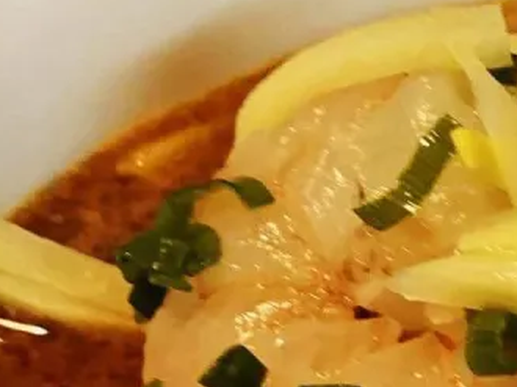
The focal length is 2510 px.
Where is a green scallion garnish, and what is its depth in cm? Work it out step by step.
Location: (412, 179)
Edges: (373, 227), (456, 119)
Size in pixels = √((456 - 373)² + (227 - 119)²) = 136 px
True size ≈ 1.2 cm
Depth = focal length × true size / size in pixels = 2510 × 1.2 / 136 = 22.1 cm
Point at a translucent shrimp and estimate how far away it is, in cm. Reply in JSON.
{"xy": [348, 339], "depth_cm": 21.4}
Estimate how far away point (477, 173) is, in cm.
21.5
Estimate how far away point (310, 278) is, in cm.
22.1
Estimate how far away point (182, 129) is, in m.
0.283
